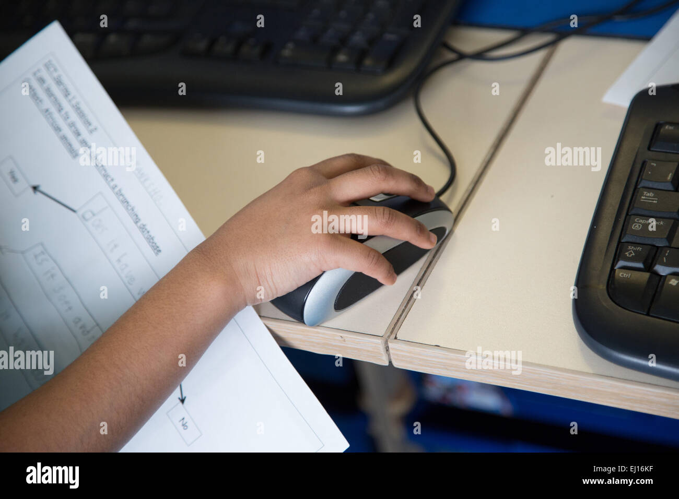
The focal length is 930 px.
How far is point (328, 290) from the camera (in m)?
0.530
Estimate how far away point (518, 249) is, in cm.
54.9
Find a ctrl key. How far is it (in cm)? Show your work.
Pixel: (633, 289)
Opposite edges: (609, 283), (652, 295)
Size in pixels = √((652 − 609)² + (295 − 283)²) = 45 px
Physical size ≈ 2.4 cm
Distance from the camera = focal length × physical size / size in pixels = 930 × 2.4 / 45 = 49.6 cm
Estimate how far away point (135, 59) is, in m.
0.709
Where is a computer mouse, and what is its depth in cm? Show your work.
Pixel: (359, 284)
Opposite edges: (292, 318), (443, 203)
Size in pixels = √((443 − 292)² + (318 − 203)²) = 190 px
Physical size ≈ 11.0 cm
Distance from the camera = focal length × physical size / size in pixels = 930 × 11.0 / 190 = 53.8 cm
